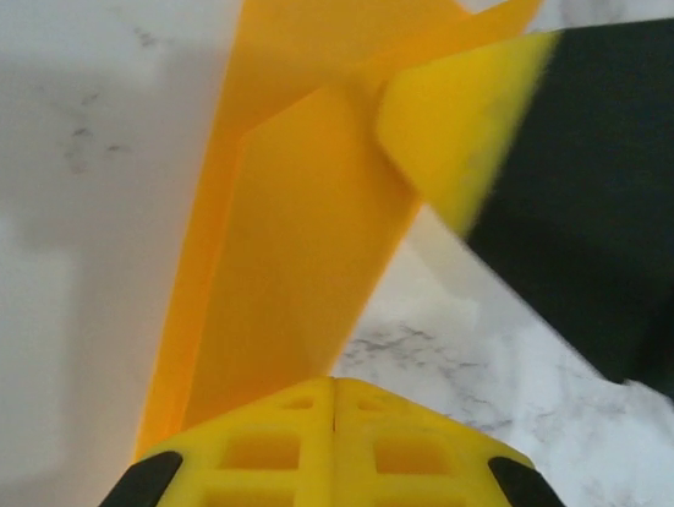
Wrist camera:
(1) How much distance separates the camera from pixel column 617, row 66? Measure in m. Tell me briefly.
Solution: The range from the camera to pixel column 617, row 66 is 0.069 m.
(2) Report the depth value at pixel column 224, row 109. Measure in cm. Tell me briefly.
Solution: The depth of pixel column 224, row 109 is 8.8 cm.
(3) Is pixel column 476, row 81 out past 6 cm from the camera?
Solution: yes
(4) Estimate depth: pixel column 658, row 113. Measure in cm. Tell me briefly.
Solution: Pixel column 658, row 113 has a depth from the camera of 6.8 cm.
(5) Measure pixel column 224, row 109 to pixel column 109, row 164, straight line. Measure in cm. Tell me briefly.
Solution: Measured point to point, pixel column 224, row 109 and pixel column 109, row 164 are 2.3 cm apart.
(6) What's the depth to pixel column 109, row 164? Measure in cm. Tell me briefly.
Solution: The depth of pixel column 109, row 164 is 7.7 cm.
